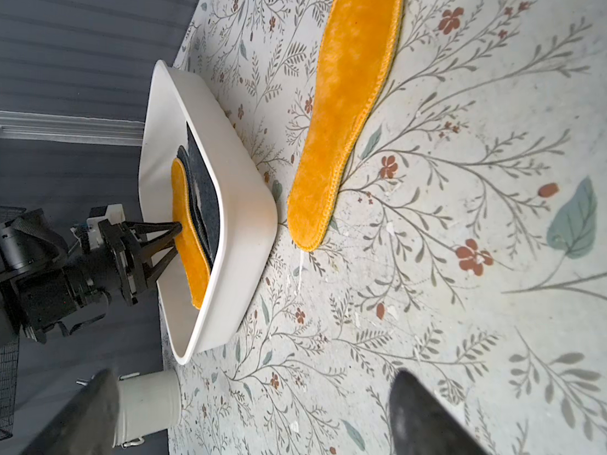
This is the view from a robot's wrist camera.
Operator: How far should the end effector advance along its axis to be level with the orange-yellow insole at (358, 43)?
A) 0.409 m B) 0.222 m
Robot: B
Operator: Shift the hand to face the orange-yellow insole at (358, 43): how much over and up or down?
A) 0.072 m left / 0.052 m down B) 0.072 m right / 0.052 m up C) 0.072 m left / 0.052 m up D) 0.072 m right / 0.052 m down
Robot: B
